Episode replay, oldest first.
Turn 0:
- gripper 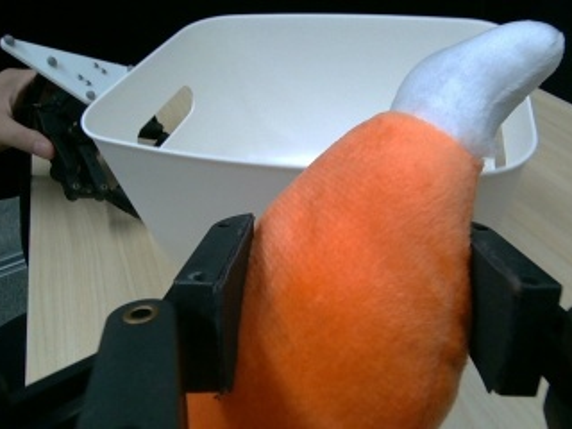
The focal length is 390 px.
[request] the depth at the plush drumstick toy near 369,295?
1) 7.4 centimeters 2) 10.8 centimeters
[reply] 1)
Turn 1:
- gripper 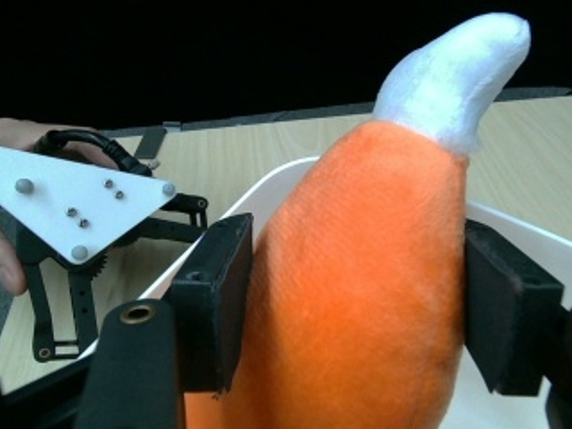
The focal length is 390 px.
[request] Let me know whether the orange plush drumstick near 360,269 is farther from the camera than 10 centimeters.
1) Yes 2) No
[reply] 2)
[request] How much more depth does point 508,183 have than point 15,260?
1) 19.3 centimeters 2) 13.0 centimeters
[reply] 2)
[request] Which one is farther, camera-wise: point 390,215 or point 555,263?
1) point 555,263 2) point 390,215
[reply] 1)
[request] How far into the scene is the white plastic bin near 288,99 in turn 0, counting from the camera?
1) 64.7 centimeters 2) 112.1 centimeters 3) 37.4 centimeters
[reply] 3)
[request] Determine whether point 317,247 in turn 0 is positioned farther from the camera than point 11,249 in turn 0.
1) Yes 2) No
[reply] 2)
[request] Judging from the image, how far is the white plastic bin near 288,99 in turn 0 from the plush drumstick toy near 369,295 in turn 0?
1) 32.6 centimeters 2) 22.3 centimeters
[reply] 1)
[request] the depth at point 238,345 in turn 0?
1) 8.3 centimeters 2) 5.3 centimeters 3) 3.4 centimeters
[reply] 1)
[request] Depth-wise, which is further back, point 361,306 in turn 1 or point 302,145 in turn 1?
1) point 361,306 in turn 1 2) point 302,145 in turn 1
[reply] 2)
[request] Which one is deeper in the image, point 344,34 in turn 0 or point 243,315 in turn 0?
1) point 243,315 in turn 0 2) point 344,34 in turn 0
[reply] 2)
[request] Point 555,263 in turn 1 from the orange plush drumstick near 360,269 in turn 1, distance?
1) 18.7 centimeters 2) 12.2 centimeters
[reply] 2)
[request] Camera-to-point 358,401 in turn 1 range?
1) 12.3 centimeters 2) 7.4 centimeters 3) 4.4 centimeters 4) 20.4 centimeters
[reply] 2)
